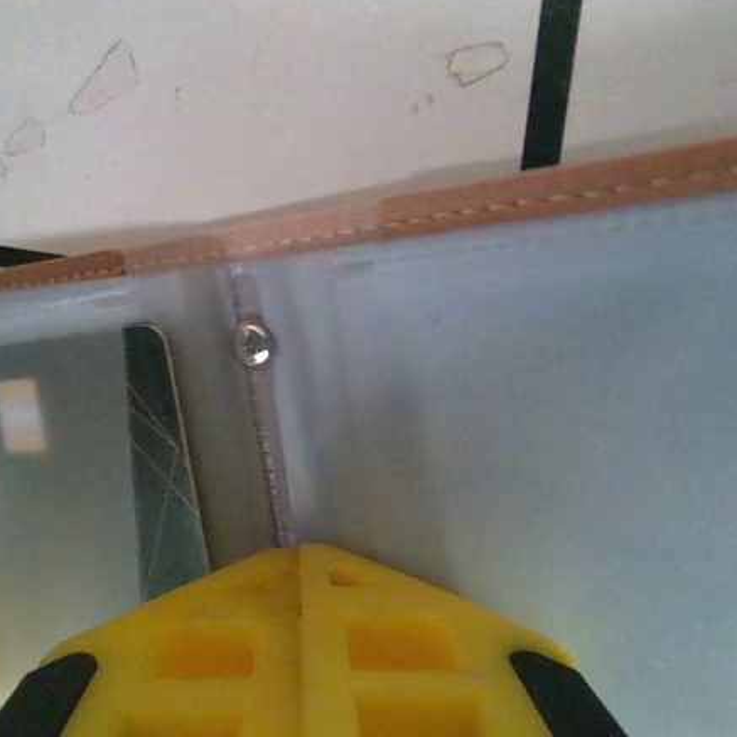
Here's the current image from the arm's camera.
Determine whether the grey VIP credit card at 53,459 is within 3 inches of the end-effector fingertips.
Yes.
